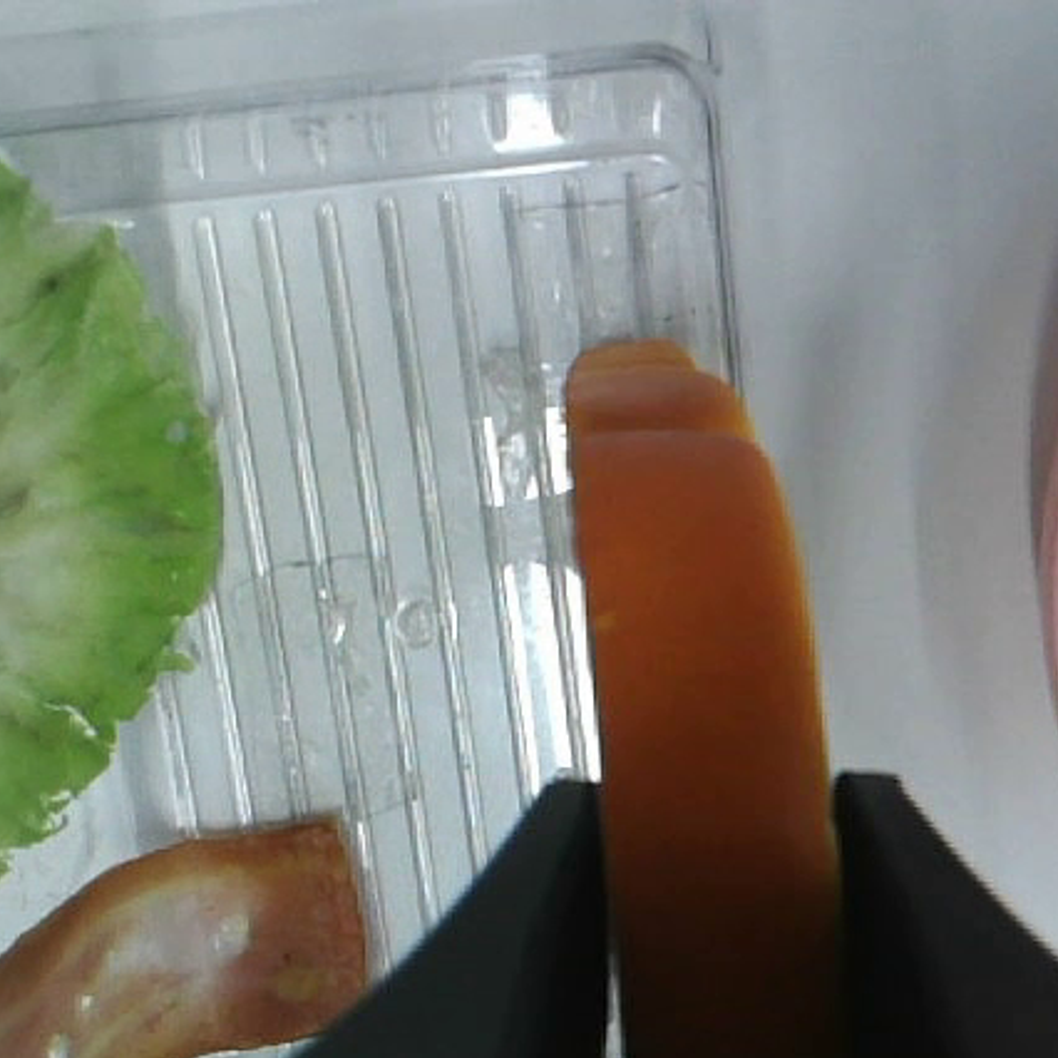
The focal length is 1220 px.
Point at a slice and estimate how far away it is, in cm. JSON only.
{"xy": [718, 800], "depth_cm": 9.3}
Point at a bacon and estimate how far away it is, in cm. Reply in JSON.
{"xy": [222, 942], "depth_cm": 23.7}
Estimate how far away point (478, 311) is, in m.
0.22
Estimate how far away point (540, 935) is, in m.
0.09
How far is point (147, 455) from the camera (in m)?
0.22
